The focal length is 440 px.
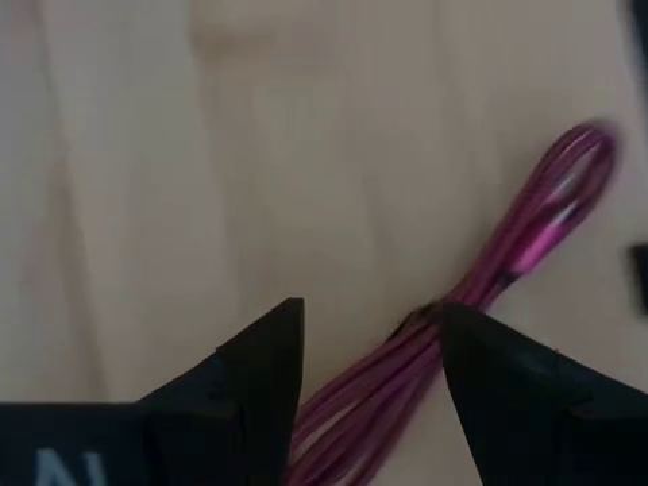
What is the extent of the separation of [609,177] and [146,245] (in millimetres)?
163

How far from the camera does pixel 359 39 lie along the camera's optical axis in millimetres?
156

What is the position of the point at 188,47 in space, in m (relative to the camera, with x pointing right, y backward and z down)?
(-0.047, -0.152, -0.067)

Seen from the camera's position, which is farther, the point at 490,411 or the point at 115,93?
the point at 115,93

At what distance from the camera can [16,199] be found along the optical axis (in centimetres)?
14.5

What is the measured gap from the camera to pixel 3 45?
148 millimetres

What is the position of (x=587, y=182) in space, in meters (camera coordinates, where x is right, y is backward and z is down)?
(0.091, -0.148, -0.021)

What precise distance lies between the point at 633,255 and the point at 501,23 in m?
0.099

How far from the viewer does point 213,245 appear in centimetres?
14.8

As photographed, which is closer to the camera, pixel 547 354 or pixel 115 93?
pixel 547 354

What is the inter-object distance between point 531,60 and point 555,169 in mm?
45

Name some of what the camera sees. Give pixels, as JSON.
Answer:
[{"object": "dark red cable", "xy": [512, 250]}]

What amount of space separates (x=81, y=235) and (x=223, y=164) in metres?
0.052

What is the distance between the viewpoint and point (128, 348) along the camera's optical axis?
0.144 metres

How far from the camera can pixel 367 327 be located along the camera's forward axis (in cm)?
15.0

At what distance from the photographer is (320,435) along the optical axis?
0.143 m

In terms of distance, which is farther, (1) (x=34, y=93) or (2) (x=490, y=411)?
(1) (x=34, y=93)

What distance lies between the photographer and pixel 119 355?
14.4 cm
